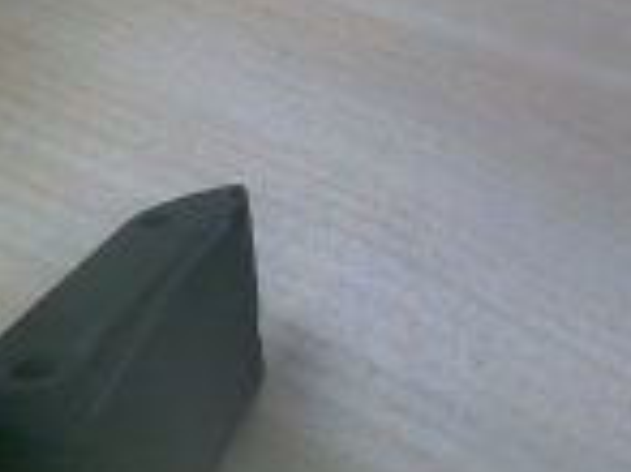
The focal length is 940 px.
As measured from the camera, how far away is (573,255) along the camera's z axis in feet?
0.35

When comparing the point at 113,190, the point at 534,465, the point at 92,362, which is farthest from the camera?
the point at 113,190

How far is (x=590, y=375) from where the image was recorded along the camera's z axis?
0.10 m

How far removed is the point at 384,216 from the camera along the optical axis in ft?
0.38

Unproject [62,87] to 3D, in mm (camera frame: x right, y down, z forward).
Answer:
(-32, -20, 133)

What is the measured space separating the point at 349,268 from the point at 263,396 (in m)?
0.02

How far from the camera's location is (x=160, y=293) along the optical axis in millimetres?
75

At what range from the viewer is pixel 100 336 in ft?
0.23

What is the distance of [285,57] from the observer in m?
0.13

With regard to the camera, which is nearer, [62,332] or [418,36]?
[62,332]

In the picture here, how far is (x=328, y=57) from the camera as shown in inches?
5.00

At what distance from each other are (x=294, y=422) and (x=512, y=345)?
0.083 ft

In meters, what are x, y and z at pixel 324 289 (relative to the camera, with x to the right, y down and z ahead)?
(0.002, 0.006, 0.112)

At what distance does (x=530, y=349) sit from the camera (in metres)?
0.10

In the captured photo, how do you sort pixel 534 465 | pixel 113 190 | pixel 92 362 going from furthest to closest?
1. pixel 113 190
2. pixel 534 465
3. pixel 92 362

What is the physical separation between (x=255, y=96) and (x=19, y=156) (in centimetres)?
3.0

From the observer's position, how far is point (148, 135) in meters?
0.13

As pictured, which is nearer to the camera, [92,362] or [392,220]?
[92,362]

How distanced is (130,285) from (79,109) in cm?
6.2

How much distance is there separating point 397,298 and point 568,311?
0.02 meters

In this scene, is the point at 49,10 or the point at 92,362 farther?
the point at 49,10

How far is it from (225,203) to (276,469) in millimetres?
33

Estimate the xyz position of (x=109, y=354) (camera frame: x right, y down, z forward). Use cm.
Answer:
(-1.3, 0.8, 6.8)
